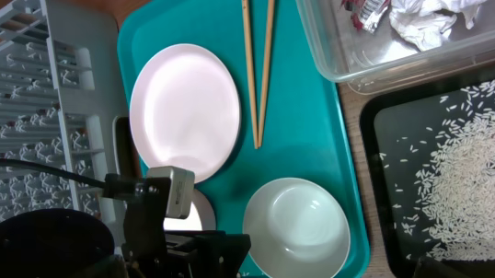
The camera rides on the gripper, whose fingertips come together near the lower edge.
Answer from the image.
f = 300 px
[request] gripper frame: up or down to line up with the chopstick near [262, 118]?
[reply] down
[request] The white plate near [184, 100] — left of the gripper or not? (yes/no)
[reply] yes
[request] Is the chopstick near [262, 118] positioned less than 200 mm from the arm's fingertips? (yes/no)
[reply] no
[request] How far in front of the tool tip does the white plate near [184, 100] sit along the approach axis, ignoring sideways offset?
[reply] approx. 342 mm
